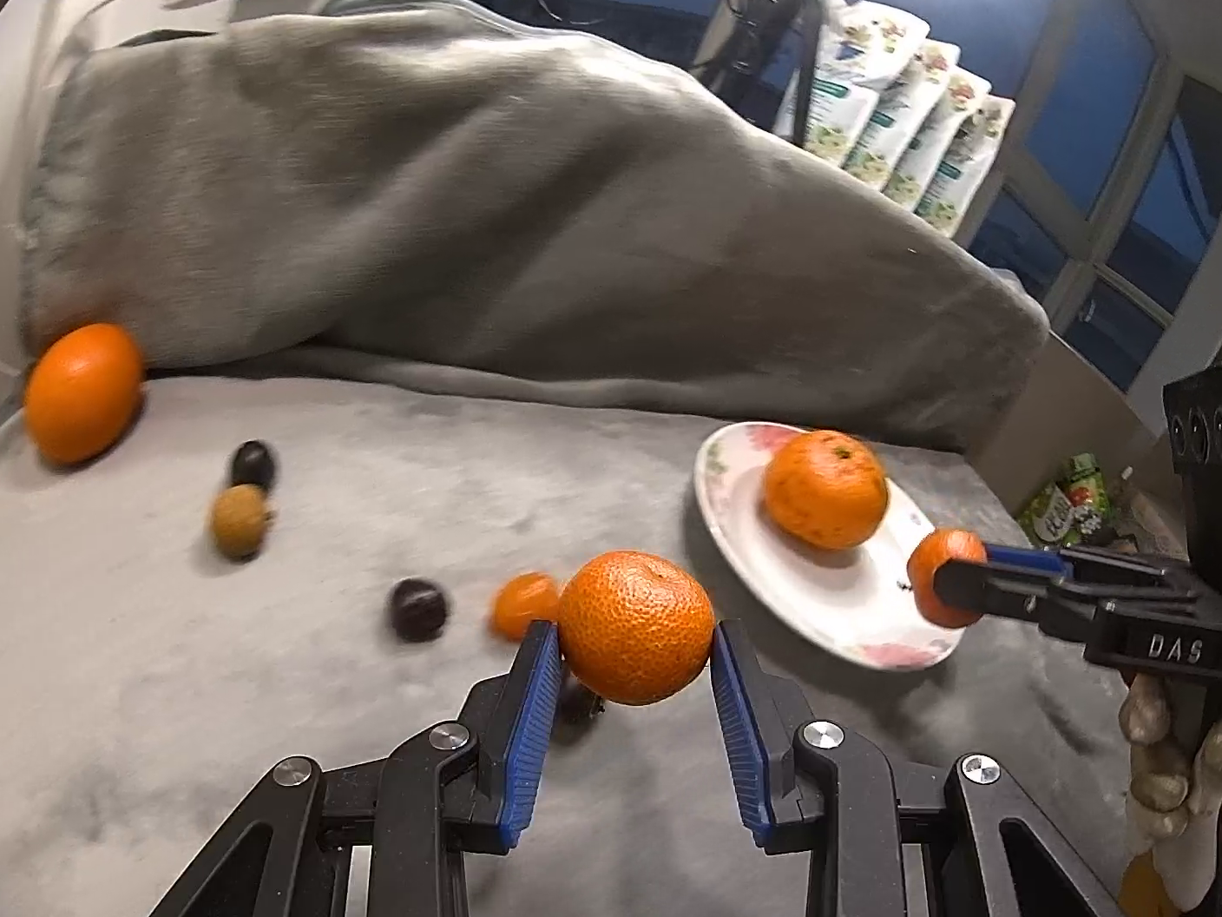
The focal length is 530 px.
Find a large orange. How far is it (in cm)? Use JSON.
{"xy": [634, 619], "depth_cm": 10.9}
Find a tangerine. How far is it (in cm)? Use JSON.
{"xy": [822, 486], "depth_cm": 26.3}
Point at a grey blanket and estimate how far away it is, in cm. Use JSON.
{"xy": [422, 184], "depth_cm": 20.5}
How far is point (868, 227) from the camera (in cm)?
29.9
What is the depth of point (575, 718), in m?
0.178
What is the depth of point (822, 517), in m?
0.265
